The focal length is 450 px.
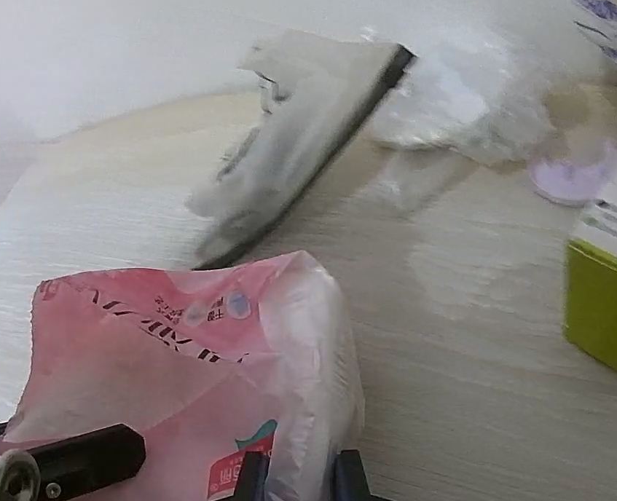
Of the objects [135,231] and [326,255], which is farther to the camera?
[135,231]

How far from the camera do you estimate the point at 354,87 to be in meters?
0.176

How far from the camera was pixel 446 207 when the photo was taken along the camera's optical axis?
19.1cm

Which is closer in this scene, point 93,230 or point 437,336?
point 437,336

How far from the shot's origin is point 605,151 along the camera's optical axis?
0.580ft

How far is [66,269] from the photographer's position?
277 mm

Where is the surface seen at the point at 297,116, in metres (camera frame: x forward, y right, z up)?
(0.188, -0.004, 0.057)

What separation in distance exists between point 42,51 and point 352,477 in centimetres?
44.7

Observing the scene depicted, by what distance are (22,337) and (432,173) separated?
0.887ft

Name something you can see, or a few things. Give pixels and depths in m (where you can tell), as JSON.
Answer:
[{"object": "black strip", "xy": [325, 165], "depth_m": 0.188}, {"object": "pink plastic bag", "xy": [159, 371]}]

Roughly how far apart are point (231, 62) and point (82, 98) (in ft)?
0.586

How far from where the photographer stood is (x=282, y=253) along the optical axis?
0.685 ft

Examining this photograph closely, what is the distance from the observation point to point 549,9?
20.8 cm

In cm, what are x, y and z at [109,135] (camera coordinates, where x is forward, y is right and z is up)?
(36.9, -17.3, 10.9)

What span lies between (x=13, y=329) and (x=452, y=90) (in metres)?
0.312

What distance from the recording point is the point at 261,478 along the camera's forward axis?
0.094 meters

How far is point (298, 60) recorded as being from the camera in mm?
195

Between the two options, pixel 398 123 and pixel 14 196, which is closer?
pixel 398 123
